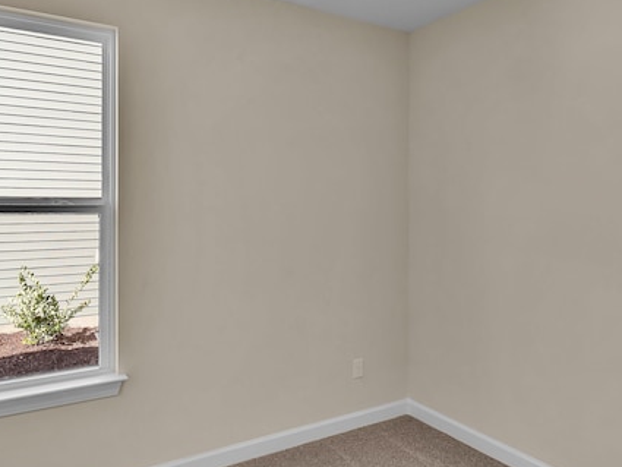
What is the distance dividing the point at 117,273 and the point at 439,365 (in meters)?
2.00

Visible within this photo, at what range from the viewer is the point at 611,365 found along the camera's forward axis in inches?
92.4

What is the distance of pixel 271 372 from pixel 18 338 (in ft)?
4.25

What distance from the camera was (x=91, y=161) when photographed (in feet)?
8.04

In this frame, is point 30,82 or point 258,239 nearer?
point 30,82

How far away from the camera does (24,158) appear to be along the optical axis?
2.30 metres

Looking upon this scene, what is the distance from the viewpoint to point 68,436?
2444 mm

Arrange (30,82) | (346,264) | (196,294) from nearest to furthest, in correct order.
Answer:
(30,82) → (196,294) → (346,264)

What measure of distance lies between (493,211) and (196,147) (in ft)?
5.44

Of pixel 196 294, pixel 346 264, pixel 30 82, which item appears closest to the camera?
pixel 30 82

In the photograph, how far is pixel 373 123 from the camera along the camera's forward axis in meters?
3.29

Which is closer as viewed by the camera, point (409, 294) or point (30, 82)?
point (30, 82)

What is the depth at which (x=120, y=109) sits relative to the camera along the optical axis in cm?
248

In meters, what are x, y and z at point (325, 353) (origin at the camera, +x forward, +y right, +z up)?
(3.20, 0.09, -0.73)

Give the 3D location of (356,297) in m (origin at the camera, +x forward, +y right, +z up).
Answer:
(3.29, 0.29, -0.40)

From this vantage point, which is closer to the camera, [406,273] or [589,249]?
[589,249]

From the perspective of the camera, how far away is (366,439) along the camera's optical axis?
316cm

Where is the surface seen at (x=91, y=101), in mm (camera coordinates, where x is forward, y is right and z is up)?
(2432, -1028, 619)

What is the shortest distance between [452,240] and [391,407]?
3.89 ft

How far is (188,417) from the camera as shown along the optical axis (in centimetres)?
276

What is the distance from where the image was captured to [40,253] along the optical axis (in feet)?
7.80

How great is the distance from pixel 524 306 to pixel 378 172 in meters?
1.20

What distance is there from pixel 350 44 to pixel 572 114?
4.53 feet
